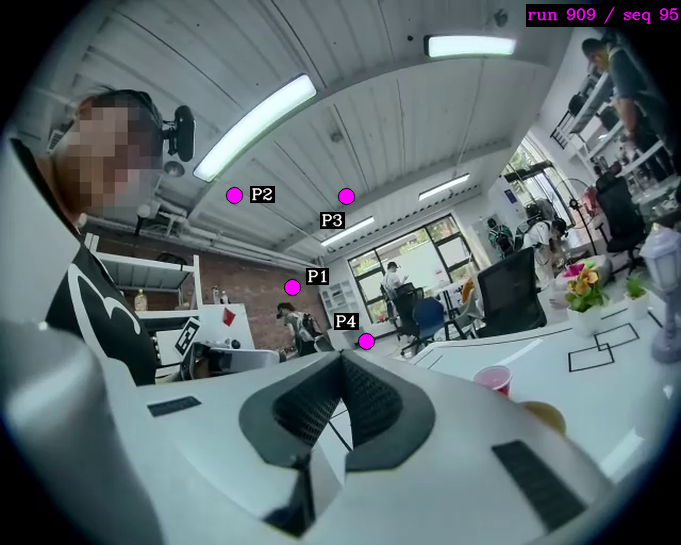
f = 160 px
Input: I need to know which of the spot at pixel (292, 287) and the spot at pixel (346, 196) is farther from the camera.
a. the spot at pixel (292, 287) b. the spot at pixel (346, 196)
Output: a. the spot at pixel (292, 287)
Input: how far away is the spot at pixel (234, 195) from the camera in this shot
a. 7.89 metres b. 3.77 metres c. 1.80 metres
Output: c. 1.80 metres
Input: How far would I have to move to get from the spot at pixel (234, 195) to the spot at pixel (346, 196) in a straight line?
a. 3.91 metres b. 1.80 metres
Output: b. 1.80 metres
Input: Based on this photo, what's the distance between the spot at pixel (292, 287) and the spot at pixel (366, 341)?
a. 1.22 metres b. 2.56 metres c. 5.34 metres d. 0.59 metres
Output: b. 2.56 metres
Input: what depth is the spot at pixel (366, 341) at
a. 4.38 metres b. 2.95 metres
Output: a. 4.38 metres
